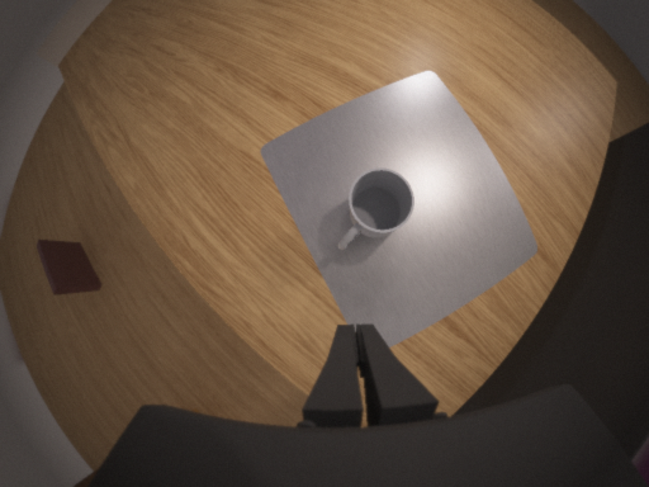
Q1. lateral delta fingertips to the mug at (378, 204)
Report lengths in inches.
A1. 2.1 inches right.

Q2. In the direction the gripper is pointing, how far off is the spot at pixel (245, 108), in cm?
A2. 34.0 centimeters.

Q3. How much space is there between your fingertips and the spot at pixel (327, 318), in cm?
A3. 25.6 centimeters.

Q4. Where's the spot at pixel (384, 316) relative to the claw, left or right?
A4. Right.

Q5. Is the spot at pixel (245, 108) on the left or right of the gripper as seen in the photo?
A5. Left.

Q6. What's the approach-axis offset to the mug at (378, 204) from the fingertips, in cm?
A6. 26.3 centimeters.

